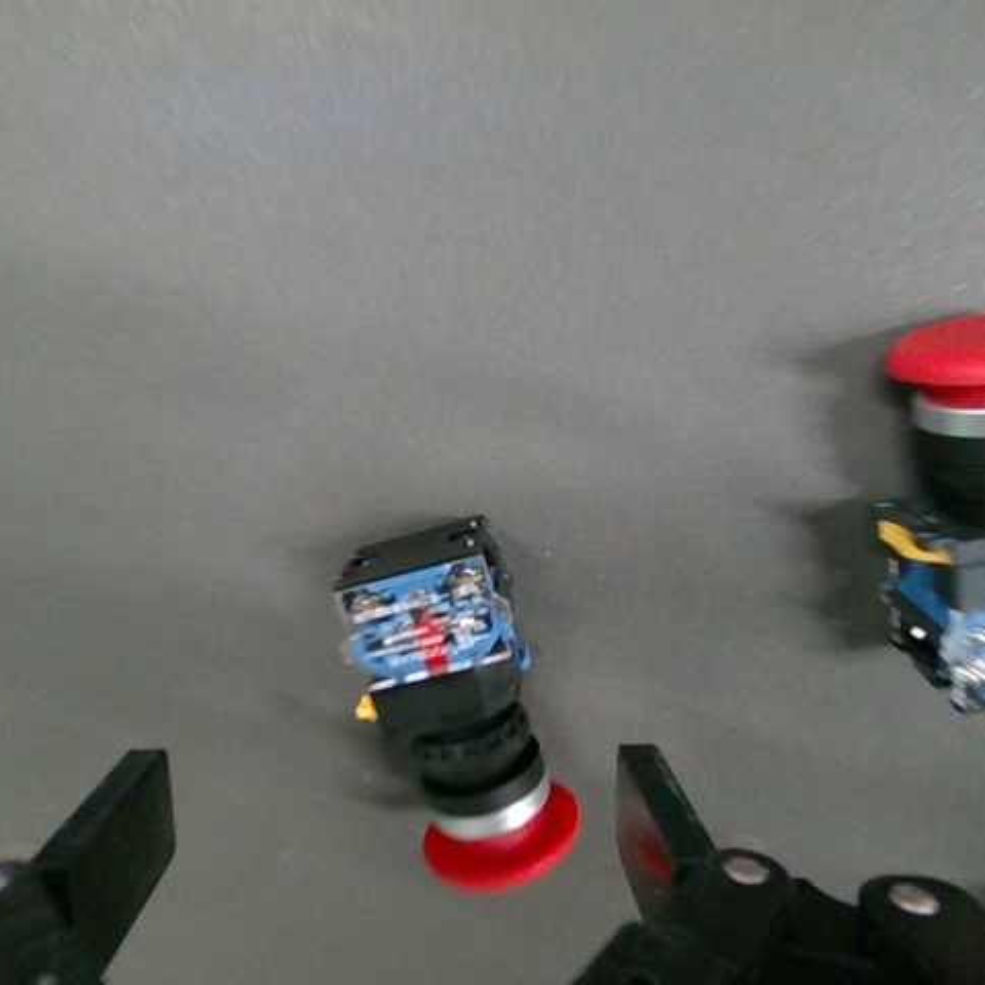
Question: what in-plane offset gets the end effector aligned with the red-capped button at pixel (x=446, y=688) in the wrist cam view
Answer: 10 mm right and 23 mm up

